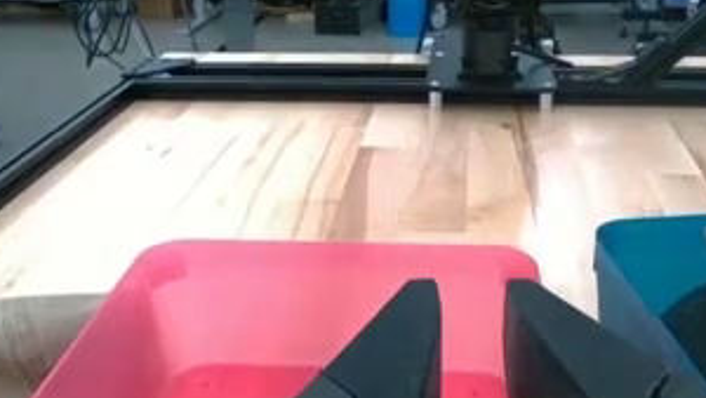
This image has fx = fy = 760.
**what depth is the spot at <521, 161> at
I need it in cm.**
Roughly 63.1 cm.

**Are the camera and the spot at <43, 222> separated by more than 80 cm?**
No

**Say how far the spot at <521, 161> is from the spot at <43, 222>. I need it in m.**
approx 0.373 m

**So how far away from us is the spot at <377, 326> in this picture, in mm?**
That's 89 mm.

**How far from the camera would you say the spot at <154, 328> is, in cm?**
Somewhere near 36.6 cm.

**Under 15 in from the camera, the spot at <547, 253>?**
No

